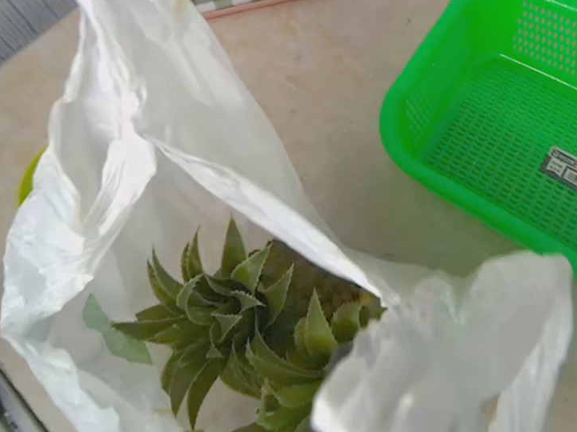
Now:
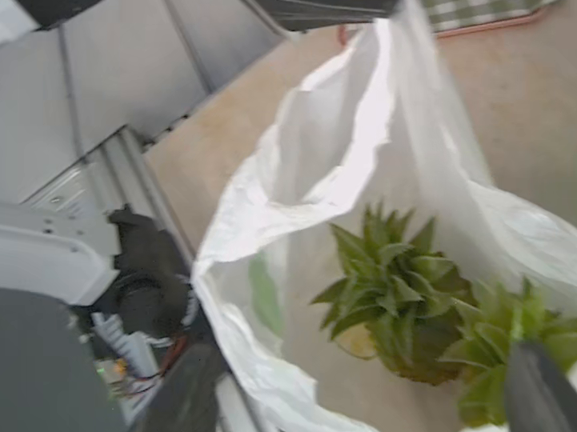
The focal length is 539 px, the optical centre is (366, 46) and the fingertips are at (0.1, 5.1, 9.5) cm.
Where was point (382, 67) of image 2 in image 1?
[102, 36]
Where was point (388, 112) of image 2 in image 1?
[133, 88]
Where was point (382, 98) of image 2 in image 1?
[120, 73]
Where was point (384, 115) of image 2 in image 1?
[130, 93]
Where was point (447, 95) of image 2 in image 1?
[209, 64]
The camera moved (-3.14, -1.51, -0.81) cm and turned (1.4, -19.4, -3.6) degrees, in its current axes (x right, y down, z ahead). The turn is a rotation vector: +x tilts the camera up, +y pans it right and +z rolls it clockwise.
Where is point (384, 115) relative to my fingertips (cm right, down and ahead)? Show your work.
Same point in image 1: (130, 93)
Lens distortion: small
Corrected for the turn = (130, 93) rotated by (-1.4, 19.4, 3.6) degrees = (323, 94)
Parallax in x = 323 - 384 = -61 px
Pixels from centre = 323 - 366 = -43 px
Depth = (focal length * move right - pixels from centre * move ahead) / parallax = (539 * (-3.14) - (-43) * (-0.81)) / (-61) = (-1692.46 - 34.83) / (-61) = -1727.29 / (-61) = 28.3 cm
Right of the camera ~ 1.0 cm
Down from the camera ~ 3.3 cm
Offset = (right, down, depth) - fingertips = (1.0, 3.3, 28.3) - (0.1, 5.1, 9.5) = (0.9, -1.8, 18.8) cm
Is that point where the fingertips would close? no
